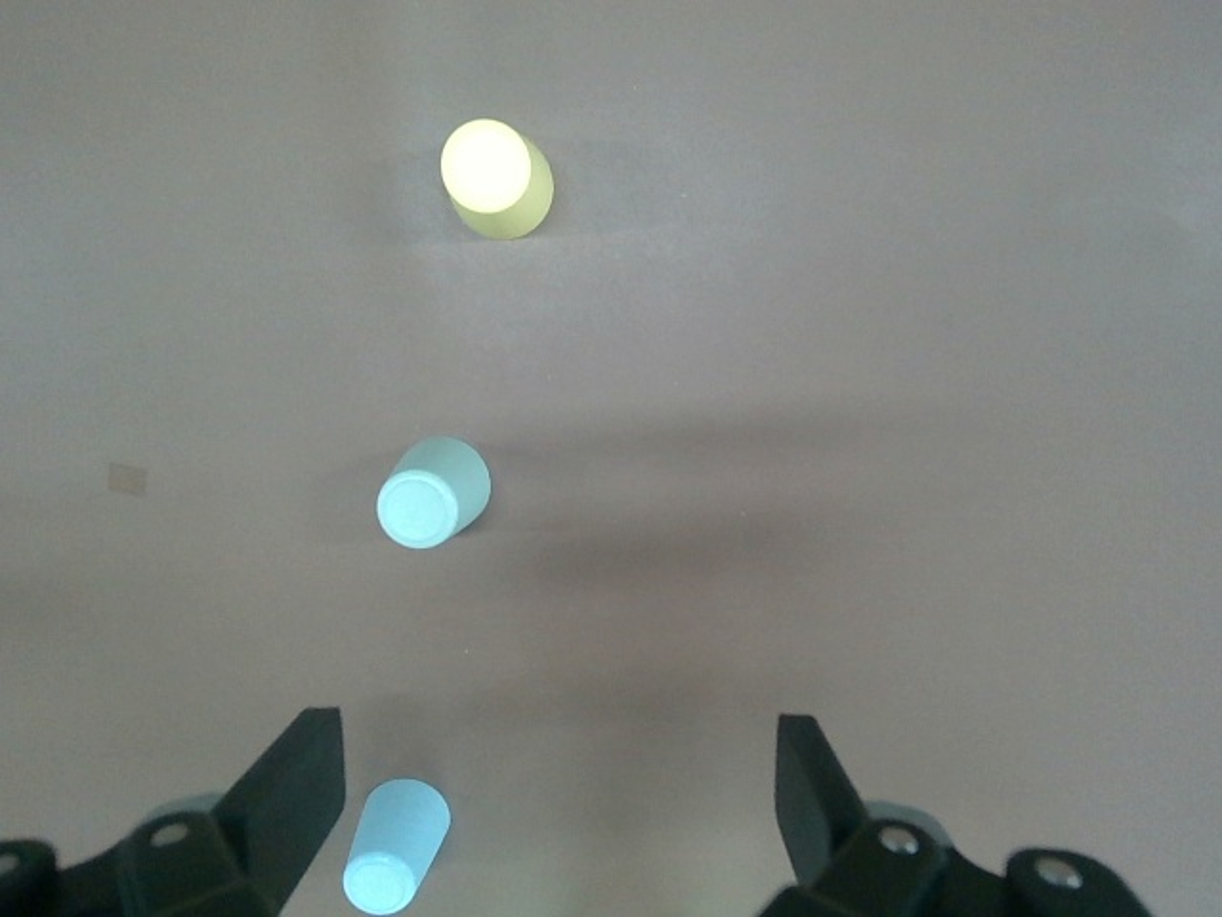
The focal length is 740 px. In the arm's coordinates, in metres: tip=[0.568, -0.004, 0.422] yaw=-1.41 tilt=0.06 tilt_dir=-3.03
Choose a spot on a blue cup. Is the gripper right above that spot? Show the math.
Blue cup: pixel (440, 488)
Spot straight below the gripper: (598, 445)
Offset right in the image ≈ -0.107 m
Offset up in the image ≈ -0.016 m
Image right, in the arm's axes = (cos(yaw), sin(yaw)) = (cos(-1.41), sin(-1.41)) = (0.160, -0.987)
Image up, in the arm's axes = (-sin(yaw), cos(yaw)) = (0.987, 0.160)
Move = offset right × image right + offset up × image up = -0.107 × (0.160, -0.987) + (-0.016) × (0.987, 0.160) = (-0.033, 0.103) m
Target = tip + move = (0.568, -0.004) + (-0.033, 0.103) = (0.535, 0.099) m
Distance to move = √((-0.033)² + 0.103²) = 0.108 m
Lined up (within 0.02 m)? 0.108 ≥ 0.02, so no
